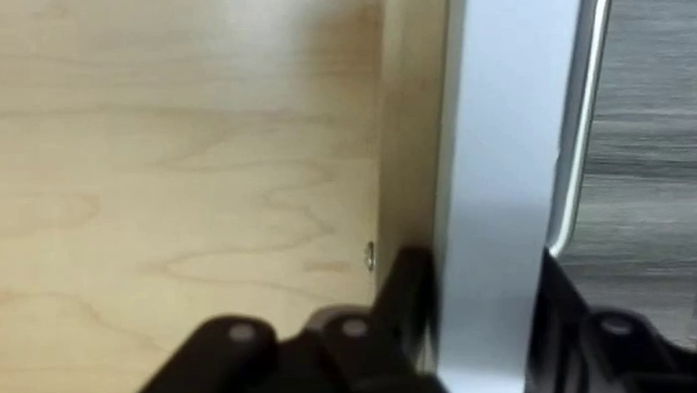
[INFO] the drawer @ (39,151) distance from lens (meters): 0.245
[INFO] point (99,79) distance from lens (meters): 0.235
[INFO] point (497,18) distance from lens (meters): 0.124
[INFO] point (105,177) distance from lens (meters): 0.248
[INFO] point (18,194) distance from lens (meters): 0.251
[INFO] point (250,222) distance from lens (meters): 0.253
